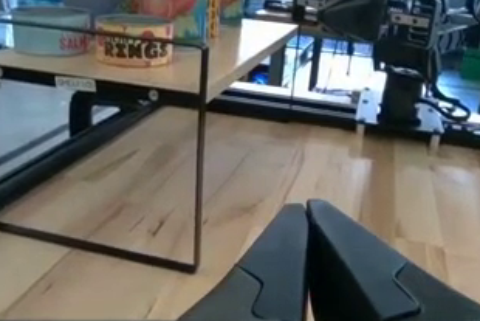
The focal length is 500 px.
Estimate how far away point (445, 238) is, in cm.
47.8
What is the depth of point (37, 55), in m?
0.412
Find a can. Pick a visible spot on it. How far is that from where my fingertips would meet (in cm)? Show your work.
Where the fingertips would meet: at (303, 223), depth ≈ 11.0 cm
Can: at (44, 42), depth ≈ 41.2 cm
Forward = object depth - fingertip depth = 41.2 - 11.0 = 30.2 cm
Right of the fingertips ≈ -18.6 cm
Down from the fingertips ≈ -9.6 cm
Total distance = √(forward² + right² + down²) = √(30.2² + (-18.6)² + (-9.6)²) = 36.7 cm
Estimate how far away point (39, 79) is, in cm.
37.3
